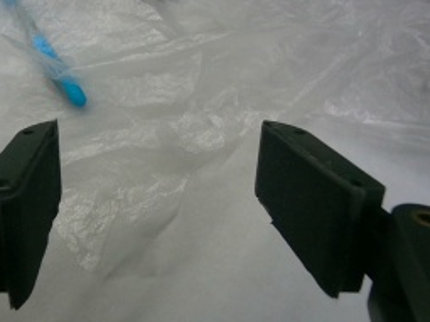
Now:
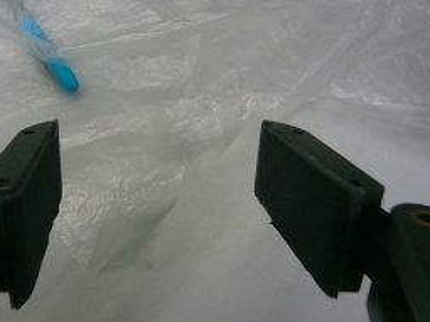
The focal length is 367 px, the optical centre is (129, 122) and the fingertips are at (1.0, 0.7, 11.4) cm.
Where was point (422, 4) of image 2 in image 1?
[409, 27]
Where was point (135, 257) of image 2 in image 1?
[139, 264]
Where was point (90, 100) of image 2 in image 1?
[97, 115]
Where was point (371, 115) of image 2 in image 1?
[363, 132]
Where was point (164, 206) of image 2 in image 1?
[166, 216]
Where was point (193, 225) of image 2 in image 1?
[194, 234]
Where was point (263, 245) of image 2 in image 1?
[262, 254]
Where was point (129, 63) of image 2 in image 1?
[135, 80]
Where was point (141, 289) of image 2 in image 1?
[144, 295]
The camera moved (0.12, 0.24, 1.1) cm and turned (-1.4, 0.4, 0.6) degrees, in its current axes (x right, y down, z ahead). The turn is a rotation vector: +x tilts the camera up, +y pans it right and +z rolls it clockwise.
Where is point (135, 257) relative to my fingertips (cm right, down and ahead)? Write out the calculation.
Same point in image 1: (139, 264)
Lens distortion: small
Corrected for the turn = (139, 264) rotated by (1.4, -0.4, -0.6) degrees = (138, 254)
Parallax in x = 138 - 135 = 3 px, too small to triangulate
Depth by eye ≈ 13.9 cm
Right of the camera = (x - centre x) · depth / focal length = (135 - 129) · 13.9 / 367 = 0.2 cm
Down from the camera = (y - centre y) · depth / focal length = (257 - 122) · 13.9 / 367 = 5.1 cm
From the fingertips = (right, down, depth) - fingertips = (0.2, 5.1, 13.9) - (1.0, 0.7, 11.4) = (-0.8, 4.4, 2.5) cm
Is that point where the fingertips would close? no
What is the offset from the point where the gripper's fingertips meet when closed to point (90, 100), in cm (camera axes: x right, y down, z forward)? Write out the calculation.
Same point in image 1: (97, 115)
Lens distortion: small
Corrected for the turn = (97, 115) rotated by (1.4, -0.4, -0.6) degrees = (94, 106)
Parallax in y = 106 - 100 = 6 px, too small to triangulate
Depth by eye ≈ 17.1 cm
Right of the camera = (x - centre x) · depth / focal length = (90 - 129) · 17.1 / 367 = -1.8 cm
Down from the camera = (y - centre y) · depth / focal length = (100 - 122) · 17.1 / 367 = -1.0 cm
From the fingertips = (right, down, depth) - fingertips = (-1.8, -1.0, 17.1) - (1.0, 0.7, 11.4) = (-2.8, -1.7, 5.7) cm
Is that point where the fingertips would close? no
